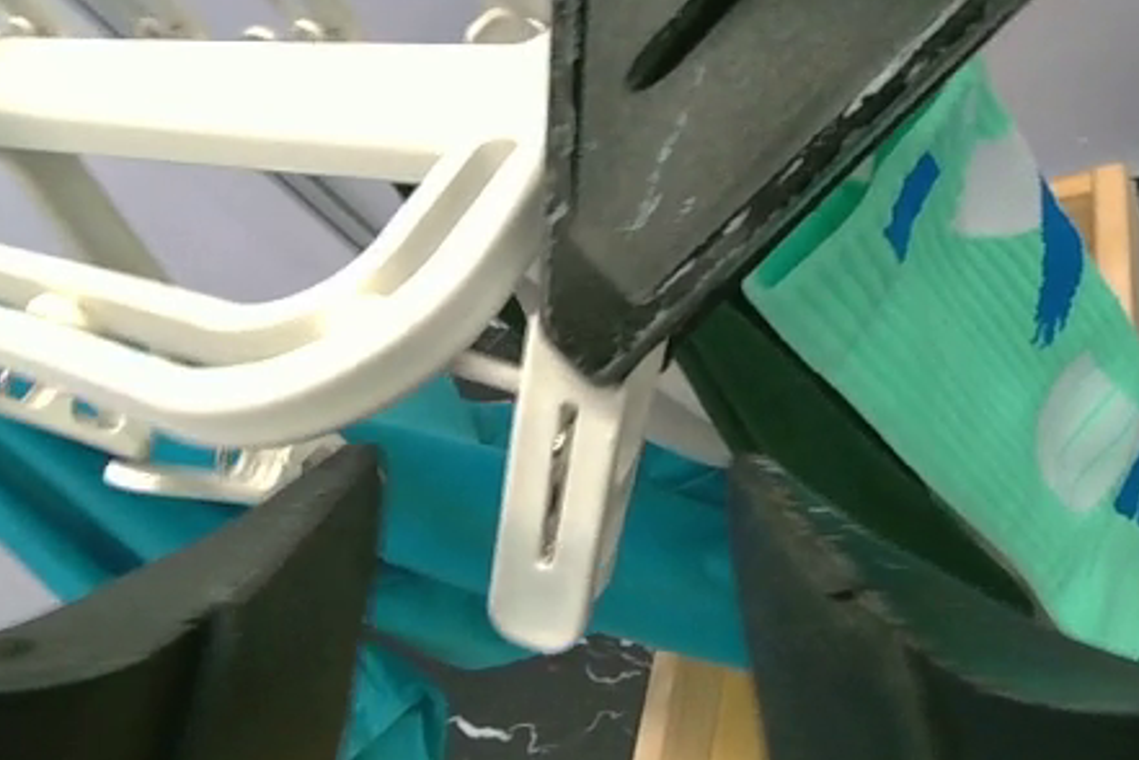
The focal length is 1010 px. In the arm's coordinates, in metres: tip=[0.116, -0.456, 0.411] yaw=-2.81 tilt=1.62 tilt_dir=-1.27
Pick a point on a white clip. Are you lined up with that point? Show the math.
White clip: pixel (564, 500)
Where the gripper would land if lowered vertically: below the picture
Offset right in the picture ~ 0.005 m
Offset up in the picture ~ -0.008 m (measured parallel to the ground, though from here the point appears above the landing spot)
Picture right, in the arm's axes = (cos(yaw), sin(yaw)) = (cos(-2.81), sin(-2.81)) = (-0.946, -0.326)
Picture up, in the arm's axes = (-sin(yaw), cos(yaw)) = (0.326, -0.946)
Move = offset right * picture right + offset up * picture up = 0.005 * (-0.946, -0.326) + (-0.008) * (0.326, -0.946) = (-0.007, 0.006) m
Goal = tip + move = (0.116, -0.456) + (-0.007, 0.006) = (0.109, -0.450) m
Distance to move = sqrt((-0.007)**2 + 0.006**2) = 0.009 m
Lined up (within 0.02 m)? 0.009 < 0.02, so yes
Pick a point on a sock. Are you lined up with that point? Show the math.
Sock: pixel (1003, 370)
Where the gripper would land if lowered vertically: below the picture
Offset right in the picture ~ 0.054 m
Offset up in the picture ~ 0.096 m
Picture right, in the arm's axes = (cos(yaw), sin(yaw)) = (cos(-2.81), sin(-2.81)) = (-0.946, -0.326)
Picture up, in the arm's axes = (-sin(yaw), cos(yaw)) = (0.326, -0.946)
Move = offset right * picture right + offset up * picture up = 0.054 * (-0.946, -0.326) + 0.096 * (0.326, -0.946) = (-0.020, -0.108) m
Goal = tip + move = (0.116, -0.456) + (-0.020, -0.108) = (0.096, -0.564) m
Distance to move = sqrt((-0.020)**2 + (-0.108)**2) = 0.110 m
Lined up (within 0.02 m)? 0.110 >= 0.02, so no
